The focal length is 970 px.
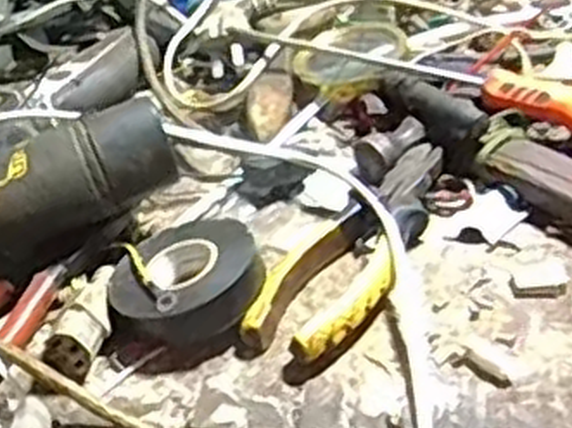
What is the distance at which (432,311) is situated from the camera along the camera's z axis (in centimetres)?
45.0

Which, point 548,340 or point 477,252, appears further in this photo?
point 477,252

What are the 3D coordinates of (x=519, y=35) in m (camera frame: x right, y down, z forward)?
(0.141, -0.109, 0.612)

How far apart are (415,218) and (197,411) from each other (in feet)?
0.476

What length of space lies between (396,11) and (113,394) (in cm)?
35.5

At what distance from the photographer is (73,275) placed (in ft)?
1.541

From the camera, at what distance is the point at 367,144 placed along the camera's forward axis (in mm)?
522

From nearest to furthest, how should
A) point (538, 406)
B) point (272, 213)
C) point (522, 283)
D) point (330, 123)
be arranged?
1. point (538, 406)
2. point (522, 283)
3. point (272, 213)
4. point (330, 123)

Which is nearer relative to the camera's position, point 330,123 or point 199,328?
point 199,328

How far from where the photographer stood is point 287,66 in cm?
58.8

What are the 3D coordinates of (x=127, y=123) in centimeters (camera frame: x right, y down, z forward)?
(-7.6, -4.4, 46.0)

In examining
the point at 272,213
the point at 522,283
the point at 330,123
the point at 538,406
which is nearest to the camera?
the point at 538,406

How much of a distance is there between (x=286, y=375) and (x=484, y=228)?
13.4 cm

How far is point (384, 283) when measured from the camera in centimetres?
44.7

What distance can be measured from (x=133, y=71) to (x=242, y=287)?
0.689ft

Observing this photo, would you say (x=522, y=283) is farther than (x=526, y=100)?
No

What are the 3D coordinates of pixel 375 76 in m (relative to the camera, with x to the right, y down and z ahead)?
(0.051, -0.078, 0.562)

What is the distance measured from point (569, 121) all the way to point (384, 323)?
162 millimetres

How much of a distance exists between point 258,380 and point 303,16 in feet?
0.949

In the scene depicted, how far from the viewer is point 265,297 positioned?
43.8 cm

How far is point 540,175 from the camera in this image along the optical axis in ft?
1.615

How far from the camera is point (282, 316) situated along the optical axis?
17.98 inches

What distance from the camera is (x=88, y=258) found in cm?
47.2
